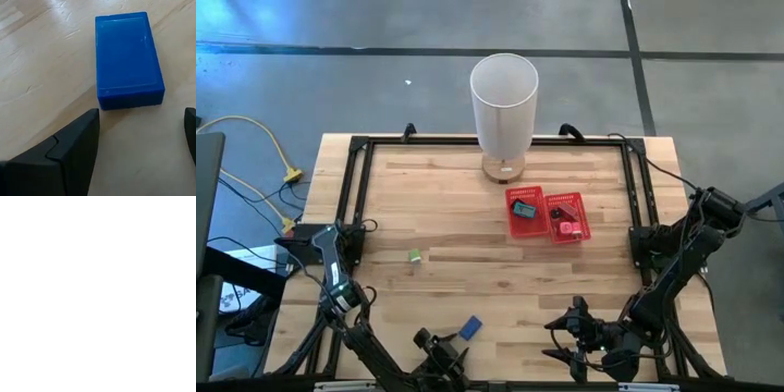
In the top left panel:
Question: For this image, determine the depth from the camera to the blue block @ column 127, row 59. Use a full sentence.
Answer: The distance from the camera to the blue block @ column 127, row 59 is 11 cm.

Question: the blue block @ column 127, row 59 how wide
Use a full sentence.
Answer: The estimated width of the blue block @ column 127, row 59 is 3 cm.

